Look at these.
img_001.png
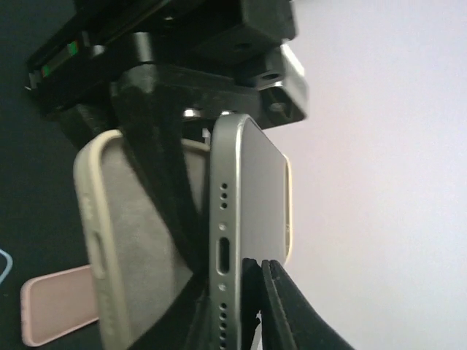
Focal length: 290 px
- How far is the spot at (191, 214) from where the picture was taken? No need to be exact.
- 11 centimeters
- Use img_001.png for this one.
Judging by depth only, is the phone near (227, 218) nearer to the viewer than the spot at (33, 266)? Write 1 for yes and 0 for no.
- 1
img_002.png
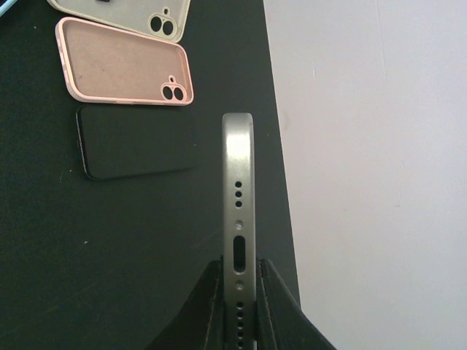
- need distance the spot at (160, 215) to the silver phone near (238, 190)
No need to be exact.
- 26 centimeters
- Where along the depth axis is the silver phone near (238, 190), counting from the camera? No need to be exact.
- 8 centimeters
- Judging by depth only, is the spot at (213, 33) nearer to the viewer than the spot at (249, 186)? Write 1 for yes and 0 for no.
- 0
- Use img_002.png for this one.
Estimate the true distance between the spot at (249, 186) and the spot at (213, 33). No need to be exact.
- 41 centimeters
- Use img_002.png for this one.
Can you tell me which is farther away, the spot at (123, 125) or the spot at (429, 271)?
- the spot at (429, 271)
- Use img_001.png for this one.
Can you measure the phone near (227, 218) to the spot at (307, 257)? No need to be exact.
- 53 centimeters
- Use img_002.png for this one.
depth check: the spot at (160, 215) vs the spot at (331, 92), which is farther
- the spot at (331, 92)
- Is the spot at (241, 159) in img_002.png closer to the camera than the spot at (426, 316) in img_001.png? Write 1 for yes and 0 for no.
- 1
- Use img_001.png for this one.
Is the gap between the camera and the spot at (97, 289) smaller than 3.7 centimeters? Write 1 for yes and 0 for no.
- 0
